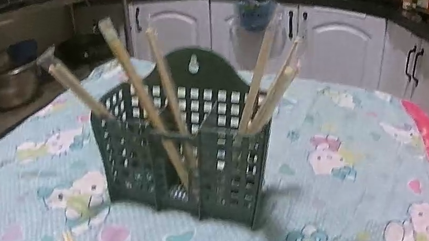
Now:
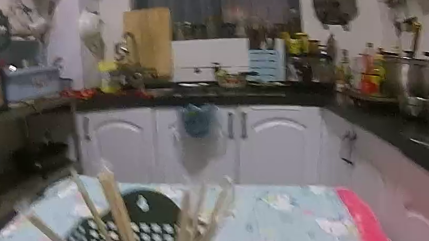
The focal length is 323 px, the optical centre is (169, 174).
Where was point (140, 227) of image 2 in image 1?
[188, 93]
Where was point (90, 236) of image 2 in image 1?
[130, 104]
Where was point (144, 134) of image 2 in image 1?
[199, 26]
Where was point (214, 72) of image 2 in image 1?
out of view
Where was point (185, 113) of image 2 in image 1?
[244, 7]
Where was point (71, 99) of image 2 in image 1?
out of view
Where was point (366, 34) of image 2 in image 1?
out of view
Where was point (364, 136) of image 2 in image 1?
out of view
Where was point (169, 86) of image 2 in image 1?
out of view
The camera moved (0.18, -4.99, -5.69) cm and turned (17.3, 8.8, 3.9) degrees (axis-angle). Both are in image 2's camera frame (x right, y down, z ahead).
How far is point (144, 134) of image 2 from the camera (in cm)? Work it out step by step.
Match in image 1: (199, 26)
Lens distortion: too large to triangulate
Estimated depth ≈ 163.0 cm
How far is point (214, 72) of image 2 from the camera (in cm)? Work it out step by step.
Match in image 1: out of view, so can't triangulate
Estimated depth ≈ 197.8 cm
